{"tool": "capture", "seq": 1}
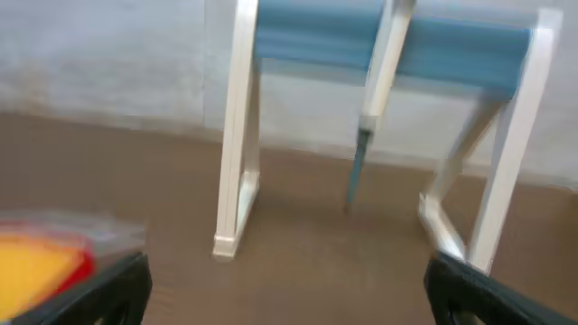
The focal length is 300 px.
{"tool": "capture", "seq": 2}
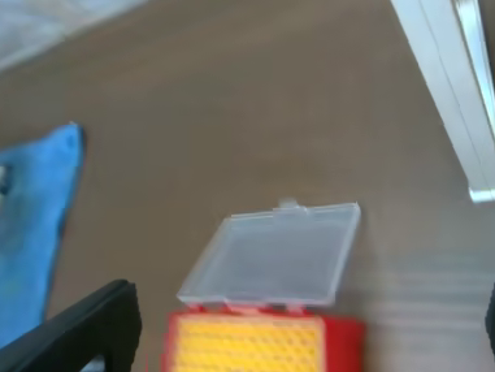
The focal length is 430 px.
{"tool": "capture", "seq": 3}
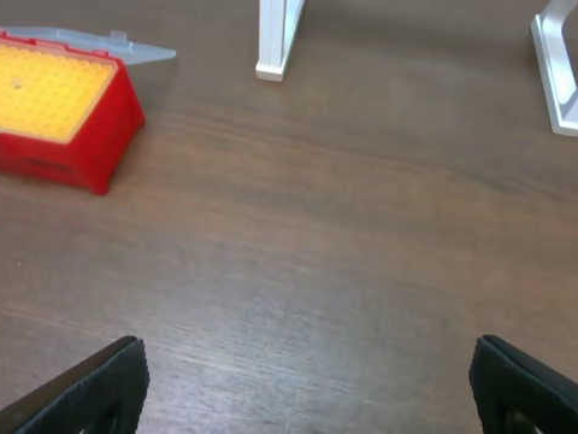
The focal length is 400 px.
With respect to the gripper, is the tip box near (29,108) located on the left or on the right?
left
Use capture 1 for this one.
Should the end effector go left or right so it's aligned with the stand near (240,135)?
left
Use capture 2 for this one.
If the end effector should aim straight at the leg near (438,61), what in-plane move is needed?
5.3 cm right, then 2.2 cm up
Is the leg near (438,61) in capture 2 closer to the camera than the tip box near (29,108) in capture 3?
yes
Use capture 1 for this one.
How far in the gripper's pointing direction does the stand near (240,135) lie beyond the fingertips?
about 20.9 cm
